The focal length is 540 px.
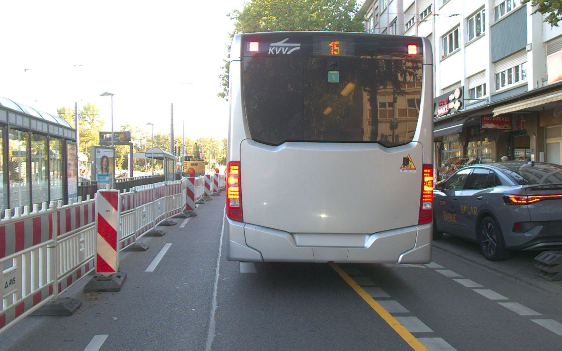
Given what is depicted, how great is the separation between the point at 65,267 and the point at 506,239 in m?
6.64

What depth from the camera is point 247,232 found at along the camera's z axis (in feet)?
20.5

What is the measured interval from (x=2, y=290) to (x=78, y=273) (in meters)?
2.45

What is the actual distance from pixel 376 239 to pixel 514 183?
3.71m

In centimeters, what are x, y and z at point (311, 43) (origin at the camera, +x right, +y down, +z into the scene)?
(36, -148, 626)

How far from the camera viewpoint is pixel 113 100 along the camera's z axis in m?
23.9

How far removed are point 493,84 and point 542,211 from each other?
16.0 m

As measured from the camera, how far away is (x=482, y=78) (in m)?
24.8

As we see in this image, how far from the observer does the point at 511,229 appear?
28.1 feet

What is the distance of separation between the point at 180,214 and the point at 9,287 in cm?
1190

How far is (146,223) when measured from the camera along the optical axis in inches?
437

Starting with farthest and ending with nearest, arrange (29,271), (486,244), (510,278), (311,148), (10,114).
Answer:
(10,114), (486,244), (510,278), (311,148), (29,271)

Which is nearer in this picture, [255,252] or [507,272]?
[255,252]

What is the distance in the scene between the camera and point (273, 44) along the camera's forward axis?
6206mm

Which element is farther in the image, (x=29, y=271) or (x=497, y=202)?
(x=497, y=202)

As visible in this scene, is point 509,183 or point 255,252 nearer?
point 255,252

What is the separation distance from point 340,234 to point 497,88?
19088 mm

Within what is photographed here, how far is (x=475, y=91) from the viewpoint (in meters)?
25.6

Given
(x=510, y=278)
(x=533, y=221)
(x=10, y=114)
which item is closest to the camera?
(x=510, y=278)

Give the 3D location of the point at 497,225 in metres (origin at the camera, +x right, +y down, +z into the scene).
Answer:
(3.61, 0.79, 8.92)

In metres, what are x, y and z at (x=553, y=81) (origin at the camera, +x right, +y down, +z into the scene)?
(7.72, -2.53, 15.08)

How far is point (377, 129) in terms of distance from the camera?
6.26 meters

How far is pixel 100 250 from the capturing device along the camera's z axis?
6912mm
